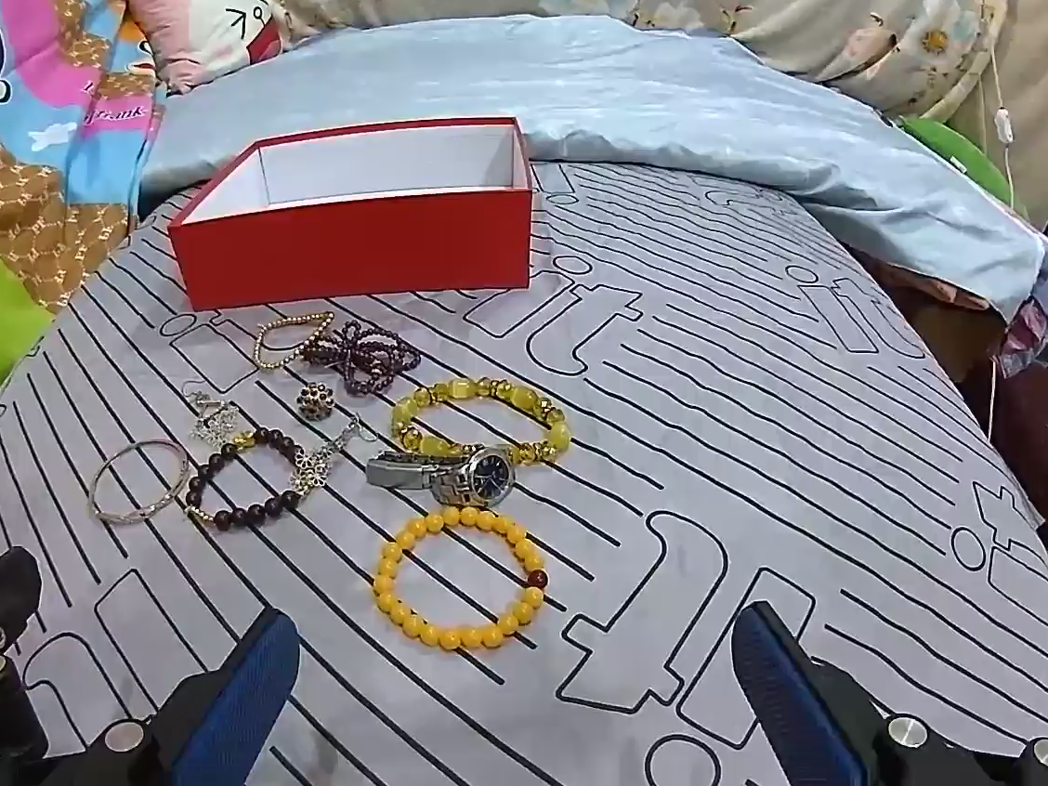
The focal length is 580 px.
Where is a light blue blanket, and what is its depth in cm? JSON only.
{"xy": [588, 88], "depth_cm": 63.9}
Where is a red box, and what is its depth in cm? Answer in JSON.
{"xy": [418, 205], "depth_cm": 29.9}
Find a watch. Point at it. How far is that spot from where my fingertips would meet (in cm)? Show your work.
Where the fingertips would meet: pixel (521, 619), depth ≈ 12.9 cm
Watch: pixel (479, 478), depth ≈ 23.6 cm
Forward = object depth − fingertip depth = 23.6 − 12.9 = 10.7 cm
Right of the fingertips ≈ -1.6 cm
Down from the fingertips ≈ -2.9 cm
Total distance = √(forward² + right² + down²) = √(10.7² + (-1.6)² + (-2.9)²) = 11.2 cm
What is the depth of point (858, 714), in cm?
7.2
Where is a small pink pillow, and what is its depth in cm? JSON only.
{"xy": [227, 4], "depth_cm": 72.4}
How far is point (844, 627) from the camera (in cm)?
20.1
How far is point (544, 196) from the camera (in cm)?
44.8
